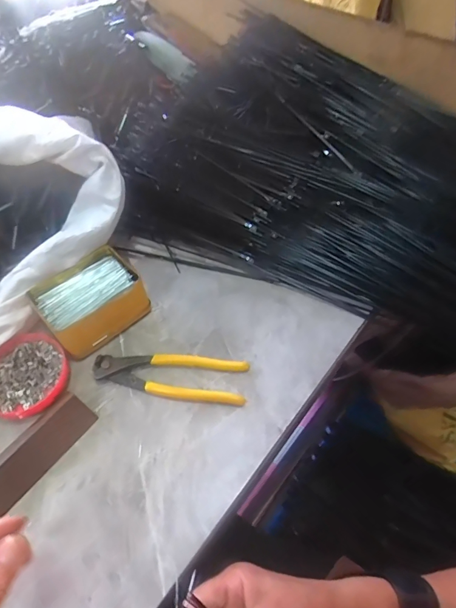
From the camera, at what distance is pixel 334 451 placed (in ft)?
3.656

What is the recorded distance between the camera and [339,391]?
1171mm

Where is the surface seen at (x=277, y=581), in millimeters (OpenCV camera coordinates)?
(40, 221, 309)

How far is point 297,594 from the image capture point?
301 mm

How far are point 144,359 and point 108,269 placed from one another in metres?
0.121

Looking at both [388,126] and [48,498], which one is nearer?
[48,498]

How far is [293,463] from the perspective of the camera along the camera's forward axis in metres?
1.089

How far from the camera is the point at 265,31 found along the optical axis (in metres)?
0.608

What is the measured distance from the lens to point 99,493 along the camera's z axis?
0.364 m

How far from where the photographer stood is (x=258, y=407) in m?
0.408

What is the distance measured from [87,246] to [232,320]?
18.6 centimetres

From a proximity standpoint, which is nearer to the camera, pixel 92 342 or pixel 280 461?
pixel 92 342

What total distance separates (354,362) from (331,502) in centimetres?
37.1

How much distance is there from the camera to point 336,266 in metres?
0.497

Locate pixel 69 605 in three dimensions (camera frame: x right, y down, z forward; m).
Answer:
(-0.130, 0.246, 0.316)

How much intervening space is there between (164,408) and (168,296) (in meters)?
0.145

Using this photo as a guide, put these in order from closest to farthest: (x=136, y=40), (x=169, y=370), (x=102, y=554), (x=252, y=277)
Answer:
(x=102, y=554)
(x=169, y=370)
(x=252, y=277)
(x=136, y=40)

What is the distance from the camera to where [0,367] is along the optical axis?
0.435m

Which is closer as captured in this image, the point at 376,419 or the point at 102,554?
the point at 102,554

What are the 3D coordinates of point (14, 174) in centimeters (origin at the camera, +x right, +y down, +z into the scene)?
(-24.9, -15.1, 46.8)

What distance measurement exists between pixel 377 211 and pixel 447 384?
48.9 centimetres

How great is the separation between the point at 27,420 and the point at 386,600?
0.371 m

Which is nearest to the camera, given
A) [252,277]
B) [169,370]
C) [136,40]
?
[169,370]
